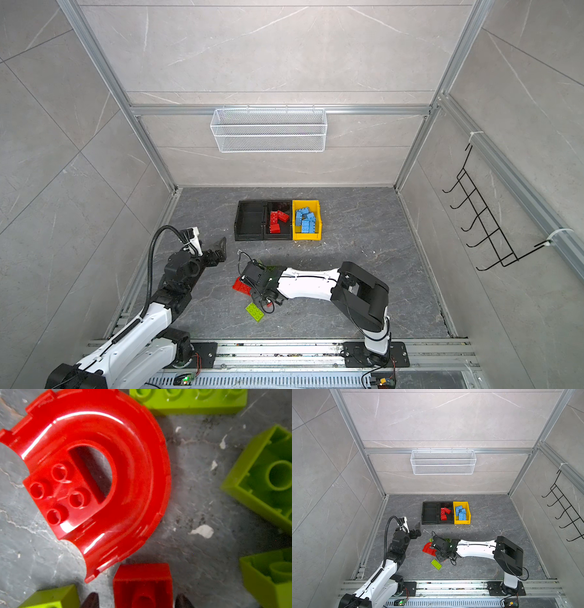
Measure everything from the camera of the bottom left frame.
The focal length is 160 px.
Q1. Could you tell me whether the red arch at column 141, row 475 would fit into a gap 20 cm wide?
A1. yes

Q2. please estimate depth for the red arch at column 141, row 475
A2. Roughly 3.7 in from the viewpoint.

